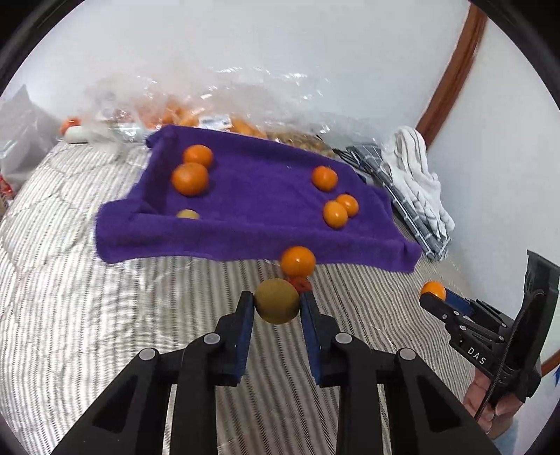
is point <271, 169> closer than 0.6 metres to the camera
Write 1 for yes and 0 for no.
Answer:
1
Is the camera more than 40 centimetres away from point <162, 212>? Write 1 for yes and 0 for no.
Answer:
0
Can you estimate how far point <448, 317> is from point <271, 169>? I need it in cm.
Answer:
roughly 31.0 centimetres
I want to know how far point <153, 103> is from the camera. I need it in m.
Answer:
Its depth is about 0.258 metres.
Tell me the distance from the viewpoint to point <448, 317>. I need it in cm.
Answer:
About 14.7 centimetres from the camera.
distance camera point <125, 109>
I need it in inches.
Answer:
Somewhere near 9.2 inches.
